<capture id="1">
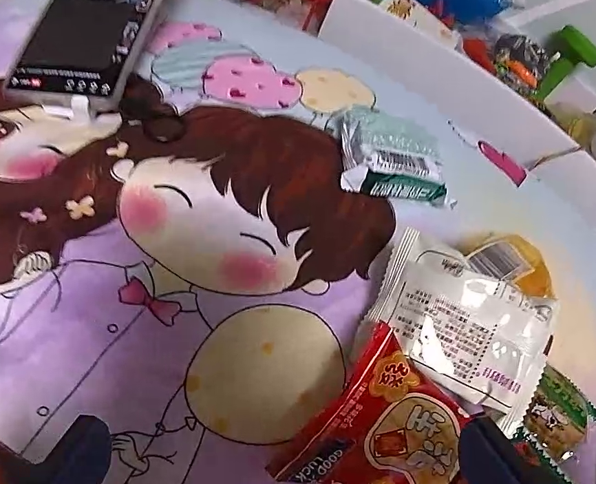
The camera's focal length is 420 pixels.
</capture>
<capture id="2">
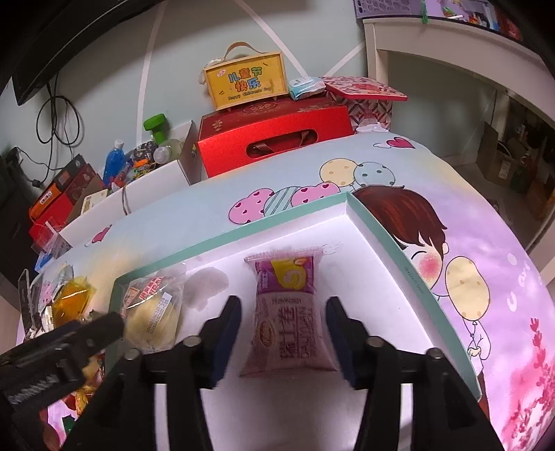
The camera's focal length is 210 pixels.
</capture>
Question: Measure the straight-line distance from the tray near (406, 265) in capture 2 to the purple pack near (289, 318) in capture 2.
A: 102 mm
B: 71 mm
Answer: A

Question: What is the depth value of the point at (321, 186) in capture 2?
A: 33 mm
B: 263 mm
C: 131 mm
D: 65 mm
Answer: B

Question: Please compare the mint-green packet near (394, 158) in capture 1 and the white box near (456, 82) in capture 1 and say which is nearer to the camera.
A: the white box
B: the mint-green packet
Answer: B

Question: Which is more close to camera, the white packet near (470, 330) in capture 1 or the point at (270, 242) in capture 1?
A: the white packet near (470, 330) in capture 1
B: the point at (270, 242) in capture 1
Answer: A

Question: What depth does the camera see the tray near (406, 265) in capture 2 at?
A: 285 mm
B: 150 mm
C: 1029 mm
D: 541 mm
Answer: B

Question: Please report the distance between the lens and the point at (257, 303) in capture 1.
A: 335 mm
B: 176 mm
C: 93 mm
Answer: B

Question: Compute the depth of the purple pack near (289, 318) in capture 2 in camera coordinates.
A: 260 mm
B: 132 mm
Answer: B

